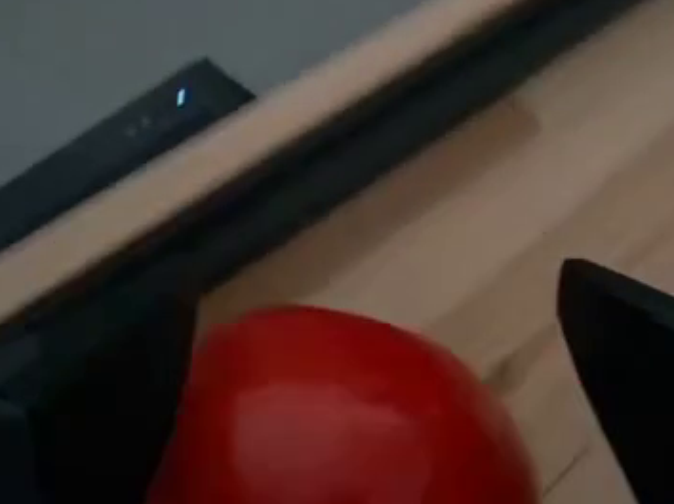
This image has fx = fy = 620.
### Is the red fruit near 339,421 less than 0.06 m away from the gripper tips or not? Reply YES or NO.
YES

